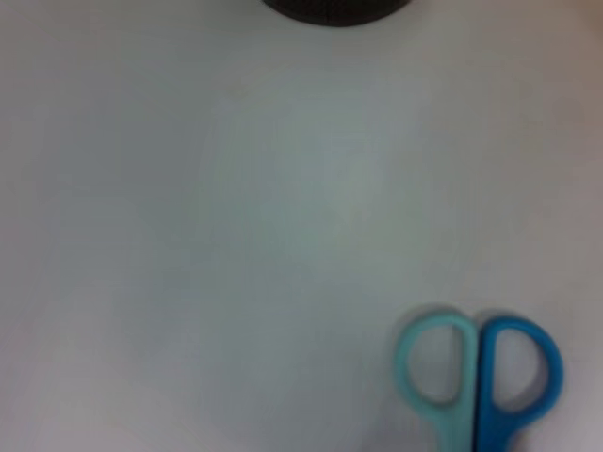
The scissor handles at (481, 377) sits 18.4 centimeters from the camera.
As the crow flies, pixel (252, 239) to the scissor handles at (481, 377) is 8.7 centimeters.
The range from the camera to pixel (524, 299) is 18.7 centimeters.
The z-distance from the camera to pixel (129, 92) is 20.3 centimeters.
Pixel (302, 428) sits 19.0 centimeters from the camera.
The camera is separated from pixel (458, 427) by 18.3 centimeters.
